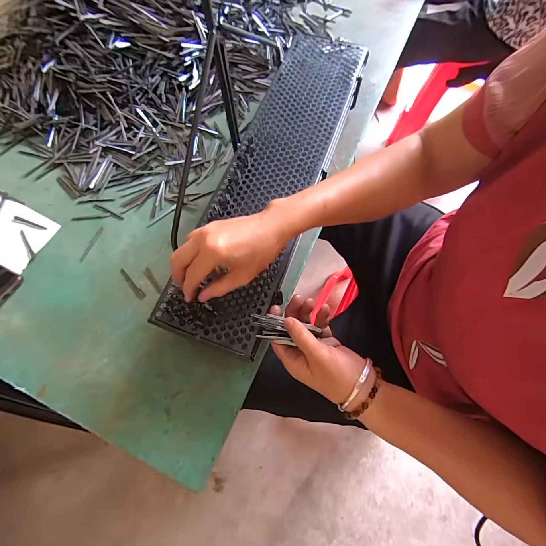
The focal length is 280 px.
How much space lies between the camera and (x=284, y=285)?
0.442 meters

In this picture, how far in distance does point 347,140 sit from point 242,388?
49.0 centimetres

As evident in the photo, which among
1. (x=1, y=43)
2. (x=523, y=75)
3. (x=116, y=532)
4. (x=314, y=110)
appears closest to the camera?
(x=523, y=75)

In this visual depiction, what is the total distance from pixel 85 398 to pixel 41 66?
65.2 centimetres

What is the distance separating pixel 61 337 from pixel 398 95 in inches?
65.14

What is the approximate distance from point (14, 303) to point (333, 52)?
28.34 inches

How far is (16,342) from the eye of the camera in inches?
16.68

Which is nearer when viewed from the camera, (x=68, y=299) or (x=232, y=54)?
(x=68, y=299)

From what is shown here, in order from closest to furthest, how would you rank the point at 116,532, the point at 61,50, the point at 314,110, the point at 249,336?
the point at 249,336
the point at 314,110
the point at 61,50
the point at 116,532

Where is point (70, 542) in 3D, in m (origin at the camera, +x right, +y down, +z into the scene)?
(-0.590, 0.787, 0.811)

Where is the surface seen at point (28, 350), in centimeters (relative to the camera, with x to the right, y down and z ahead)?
(-37.0, 11.7, 42.0)

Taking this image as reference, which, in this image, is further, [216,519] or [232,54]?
[216,519]

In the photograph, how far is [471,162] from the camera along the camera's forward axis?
0.314 meters

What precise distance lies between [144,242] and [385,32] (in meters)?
0.733

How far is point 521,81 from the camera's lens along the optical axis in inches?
8.79

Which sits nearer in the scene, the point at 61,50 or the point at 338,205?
the point at 338,205

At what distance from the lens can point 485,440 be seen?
275 mm

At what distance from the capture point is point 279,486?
873mm

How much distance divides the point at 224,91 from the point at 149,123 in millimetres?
261

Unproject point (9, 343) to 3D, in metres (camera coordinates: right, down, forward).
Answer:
(-0.401, 0.108, 0.423)

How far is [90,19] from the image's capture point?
21.26 inches

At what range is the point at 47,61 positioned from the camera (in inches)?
21.88

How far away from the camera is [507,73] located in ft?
0.772
